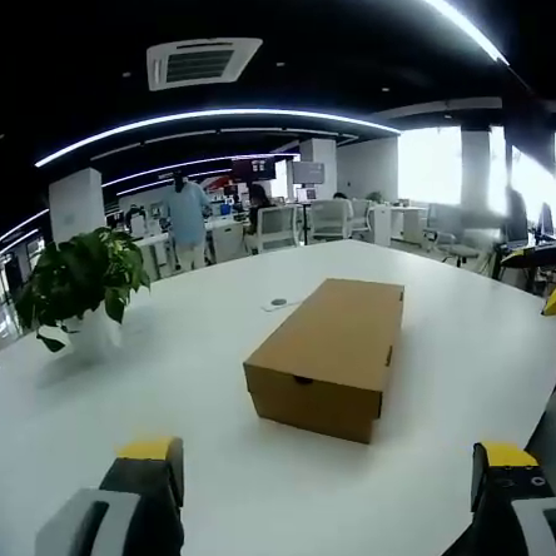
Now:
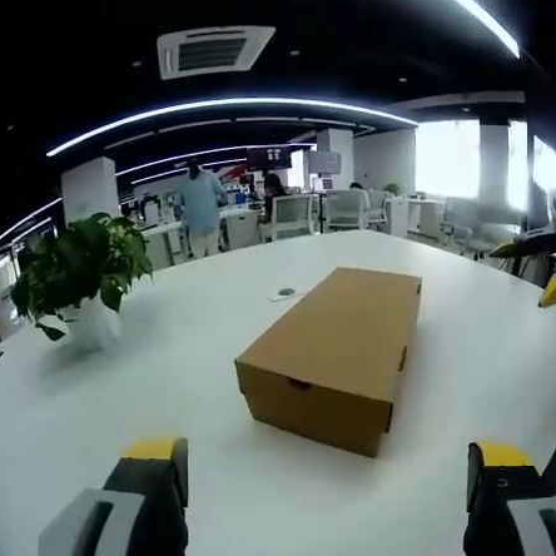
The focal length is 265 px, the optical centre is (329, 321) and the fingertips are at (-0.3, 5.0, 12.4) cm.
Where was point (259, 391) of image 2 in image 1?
[265, 390]
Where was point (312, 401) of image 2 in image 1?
[312, 396]
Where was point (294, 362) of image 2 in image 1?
[297, 362]
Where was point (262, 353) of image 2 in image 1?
[267, 356]
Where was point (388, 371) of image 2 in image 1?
[378, 365]
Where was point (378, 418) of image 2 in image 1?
[370, 408]
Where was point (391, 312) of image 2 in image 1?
[378, 317]
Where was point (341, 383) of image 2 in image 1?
[338, 378]
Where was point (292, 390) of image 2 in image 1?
[295, 386]
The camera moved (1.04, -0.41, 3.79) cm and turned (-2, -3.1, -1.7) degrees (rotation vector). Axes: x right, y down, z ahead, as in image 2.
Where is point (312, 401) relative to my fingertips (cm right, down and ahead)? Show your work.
In image 1: (312, 396)
Lens distortion: small
Corrected for the turn = (312, 396) rotated by (2, 3.1, 1.7) degrees = (324, 386)
Parallax in y = 386 - 401 = -15 px
Pixels from centre = 386 - 321 = 65 px
Depth = (focal length * move down - pixels from centre * move ahead) / parallax = (265 * (-0.41) - 65 * 3.79) / (-15) = (-108.65 - 246.35) / (-15) = -355 / (-15) = 23.7 cm
Right of the camera: about -1.6 cm
Down from the camera: about 7.4 cm
From the fingertips = (right, down, depth) - fingertips = (-1.6, 7.4, 23.7) - (-0.3, 5.0, 12.4) = (-1.3, 2.4, 11.3) cm
Between the fingers? no
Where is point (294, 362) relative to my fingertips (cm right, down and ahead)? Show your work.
In image 1: (297, 362)
Lens distortion: too large to triangulate
Depth by eye: about 23.8 cm
Right of the camera = (x - centre x) * depth / focal length = (294 - 329) * 23.8 / 265 = -3.1 cm
Down from the camera = (y - centre y) * depth / focal length = (362 - 321) * 23.8 / 265 = 3.7 cm
From the fingertips = (right, down, depth) - fingertips = (-3.1, 3.7, 23.8) - (-0.3, 5.0, 12.4) = (-2.8, -1.3, 11.4) cm
Between the fingers? no
